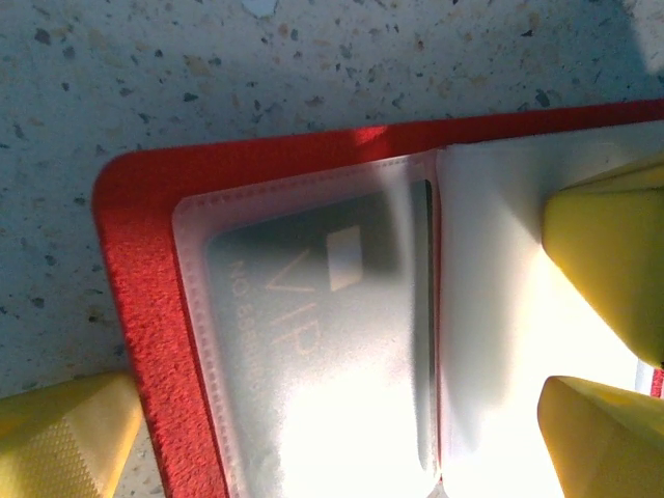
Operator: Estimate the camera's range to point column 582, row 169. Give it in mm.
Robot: About 101 mm
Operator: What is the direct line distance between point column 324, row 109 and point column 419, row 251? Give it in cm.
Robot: About 3.8 cm
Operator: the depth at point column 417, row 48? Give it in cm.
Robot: About 9.0 cm
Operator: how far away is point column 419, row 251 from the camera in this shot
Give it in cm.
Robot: About 9.3 cm
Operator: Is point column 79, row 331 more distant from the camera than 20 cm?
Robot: No
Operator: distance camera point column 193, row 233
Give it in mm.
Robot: About 60 mm
